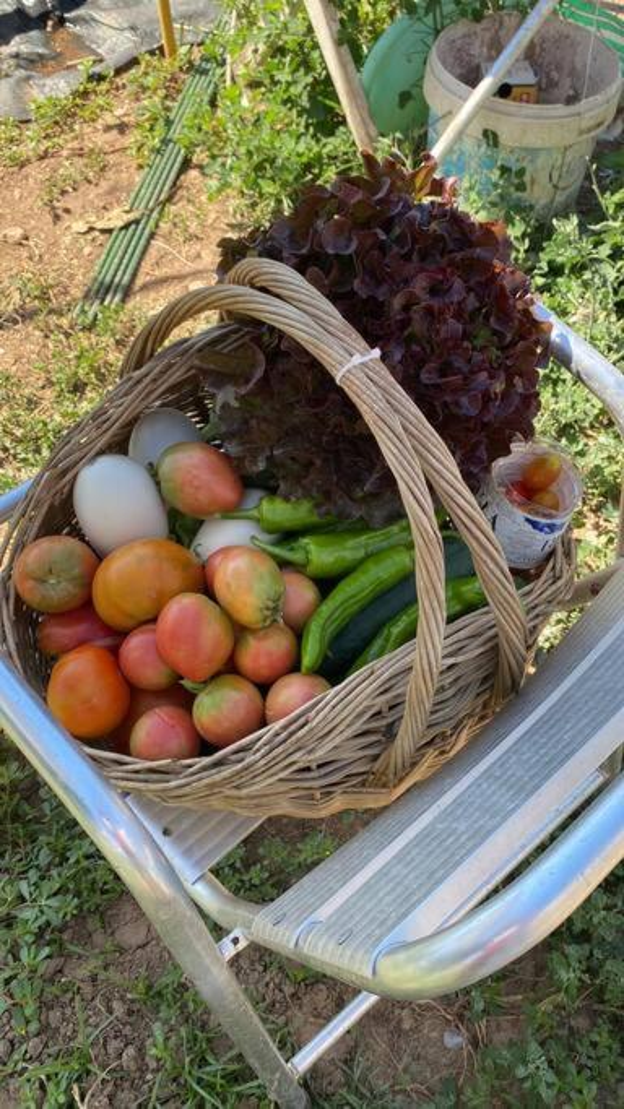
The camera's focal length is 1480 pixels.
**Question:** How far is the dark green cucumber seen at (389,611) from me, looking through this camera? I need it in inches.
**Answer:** I'd say 43.9 in.

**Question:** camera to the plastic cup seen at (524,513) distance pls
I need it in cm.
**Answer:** I'd say 108.3 cm.

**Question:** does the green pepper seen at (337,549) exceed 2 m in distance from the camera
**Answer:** nope

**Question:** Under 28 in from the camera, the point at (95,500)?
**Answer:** nope

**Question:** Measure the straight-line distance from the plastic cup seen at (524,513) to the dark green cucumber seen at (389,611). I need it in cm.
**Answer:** Close to 12.5 cm.

